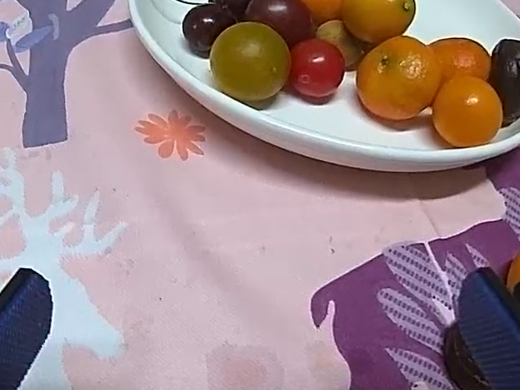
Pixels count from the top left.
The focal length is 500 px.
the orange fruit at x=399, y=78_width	4.3 cm
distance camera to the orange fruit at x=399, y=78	23.0 cm
